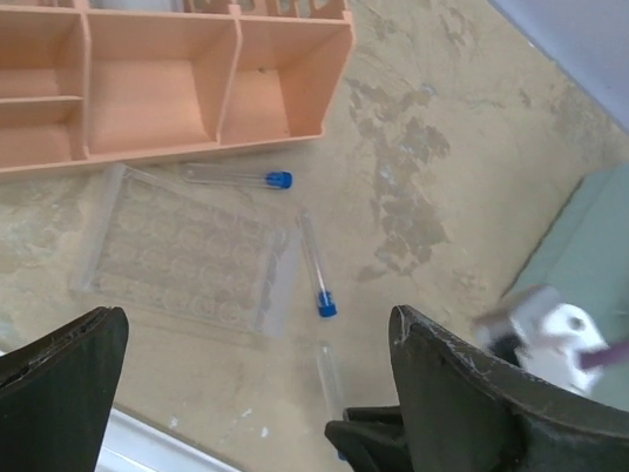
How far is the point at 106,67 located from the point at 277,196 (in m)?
0.15

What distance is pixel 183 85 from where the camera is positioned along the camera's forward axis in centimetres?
31.1

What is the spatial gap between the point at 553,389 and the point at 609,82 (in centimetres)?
70.7

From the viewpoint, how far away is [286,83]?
1.235 feet

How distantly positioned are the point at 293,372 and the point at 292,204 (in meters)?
0.13

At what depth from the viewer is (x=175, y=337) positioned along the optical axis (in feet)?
1.07

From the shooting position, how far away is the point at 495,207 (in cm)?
53.5

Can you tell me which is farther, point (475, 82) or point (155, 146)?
point (475, 82)

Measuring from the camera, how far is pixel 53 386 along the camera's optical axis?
97 millimetres

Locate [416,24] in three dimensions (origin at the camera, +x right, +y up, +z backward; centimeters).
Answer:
(9.5, 19.9, -47.8)

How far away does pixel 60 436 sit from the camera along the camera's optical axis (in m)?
0.10

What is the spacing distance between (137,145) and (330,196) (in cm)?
16.7

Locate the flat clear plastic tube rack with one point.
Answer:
[182,254]

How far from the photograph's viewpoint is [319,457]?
0.39 meters

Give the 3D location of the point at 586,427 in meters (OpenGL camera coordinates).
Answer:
(0.033, -0.024, -0.064)

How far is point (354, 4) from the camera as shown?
1.428 ft

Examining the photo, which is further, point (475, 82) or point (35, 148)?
point (475, 82)

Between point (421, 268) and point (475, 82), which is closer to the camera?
point (421, 268)
